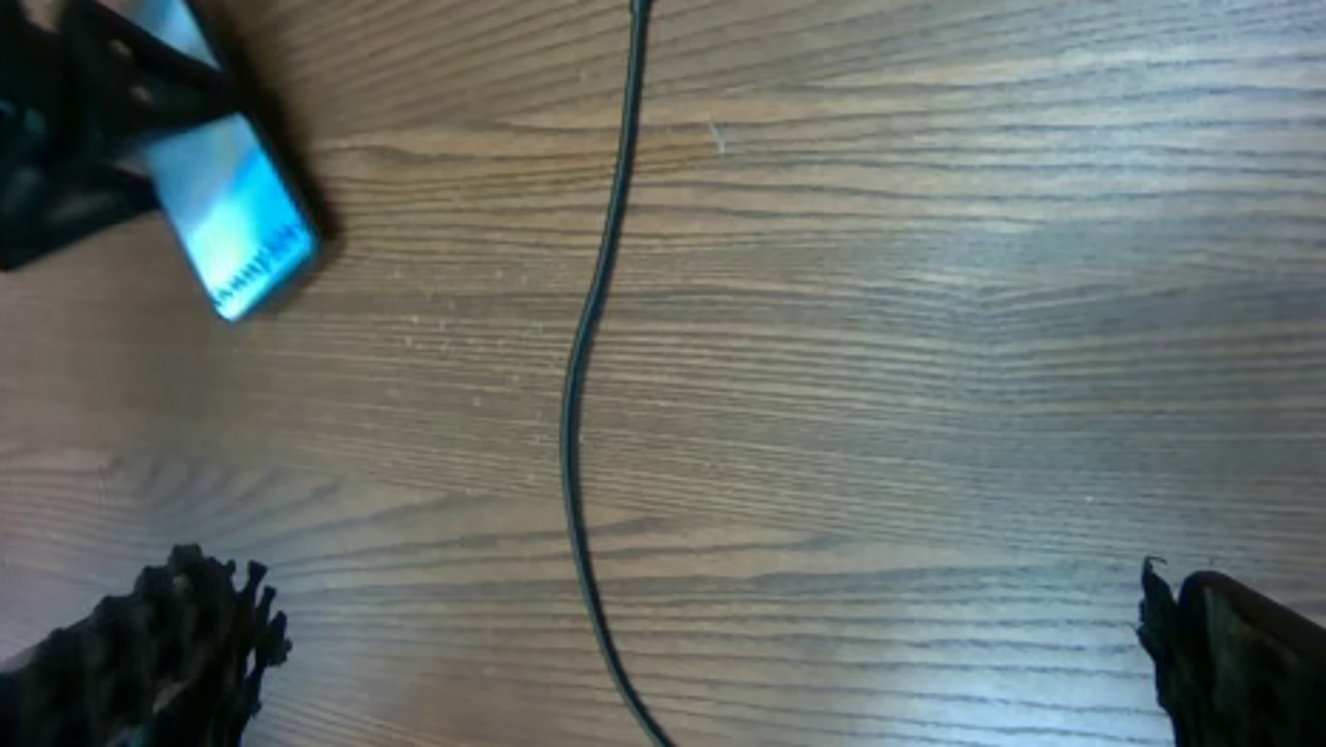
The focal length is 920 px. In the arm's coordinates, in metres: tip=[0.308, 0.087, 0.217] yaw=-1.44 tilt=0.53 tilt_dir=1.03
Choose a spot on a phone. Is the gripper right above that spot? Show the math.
Phone: pixel (251, 237)
Spot straight below the gripper: (1018, 317)
Gap right in the image ≈ -0.332 m
Gap up in the image ≈ 0.017 m
Image right, in the arm's axes = (cos(yaw), sin(yaw)) = (cos(-1.44), sin(-1.44)) = (0.130, -0.991)
Image up, in the arm's axes = (-sin(yaw), cos(yaw)) = (0.991, 0.130)
Move = gap right × image right + gap up × image up = -0.332 × (0.130, -0.991) + 0.017 × (0.991, 0.130) = (-0.026, 0.331) m
Target = tip + move = (0.308, 0.087) + (-0.026, 0.331) = (0.282, 0.418) m
Length of the move = √((-0.026)² + 0.331²) = 0.332 m
Lined up (within 0.02 m)? 0.332 ≥ 0.02, so no
